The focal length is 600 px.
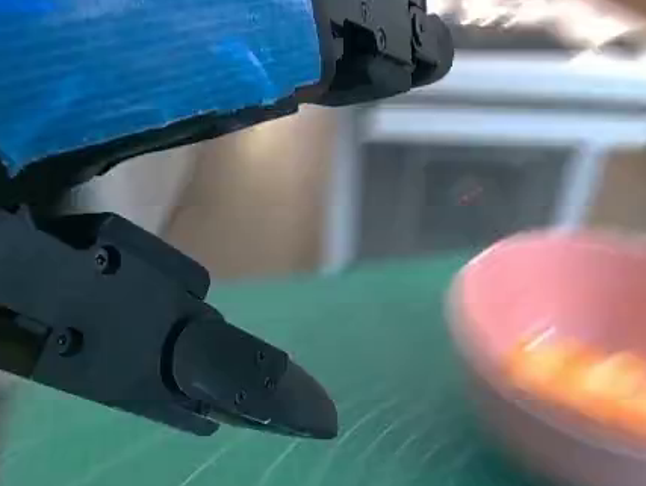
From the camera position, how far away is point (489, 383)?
0.297 meters

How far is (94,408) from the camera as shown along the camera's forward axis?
0.381 metres

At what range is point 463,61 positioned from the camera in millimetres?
929

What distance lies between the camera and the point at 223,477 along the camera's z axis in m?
0.341

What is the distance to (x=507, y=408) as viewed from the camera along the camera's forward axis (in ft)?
0.939

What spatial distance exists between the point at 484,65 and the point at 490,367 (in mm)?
720

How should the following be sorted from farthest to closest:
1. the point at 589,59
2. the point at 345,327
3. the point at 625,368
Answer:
1. the point at 589,59
2. the point at 345,327
3. the point at 625,368

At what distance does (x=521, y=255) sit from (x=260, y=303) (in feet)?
0.690

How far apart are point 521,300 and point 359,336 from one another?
0.414ft

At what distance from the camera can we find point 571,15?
1143 millimetres

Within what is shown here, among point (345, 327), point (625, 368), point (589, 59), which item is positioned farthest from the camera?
point (589, 59)

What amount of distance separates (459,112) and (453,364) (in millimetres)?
669

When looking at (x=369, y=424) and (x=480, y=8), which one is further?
(x=480, y=8)

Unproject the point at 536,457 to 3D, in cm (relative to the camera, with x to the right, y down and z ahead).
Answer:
(10.7, 10.8, 29.2)

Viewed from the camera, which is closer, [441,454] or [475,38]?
[441,454]

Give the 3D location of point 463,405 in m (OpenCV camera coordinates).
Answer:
(0.096, 0.111, 0.400)

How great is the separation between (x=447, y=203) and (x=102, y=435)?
43.06 inches

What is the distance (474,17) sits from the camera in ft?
3.663

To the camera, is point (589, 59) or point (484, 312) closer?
point (484, 312)

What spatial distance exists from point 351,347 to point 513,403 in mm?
180

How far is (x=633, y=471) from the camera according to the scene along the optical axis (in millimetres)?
260

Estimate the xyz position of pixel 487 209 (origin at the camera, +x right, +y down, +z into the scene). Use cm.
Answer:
(37.7, -7.6, 135.0)

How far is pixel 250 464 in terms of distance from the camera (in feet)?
1.148
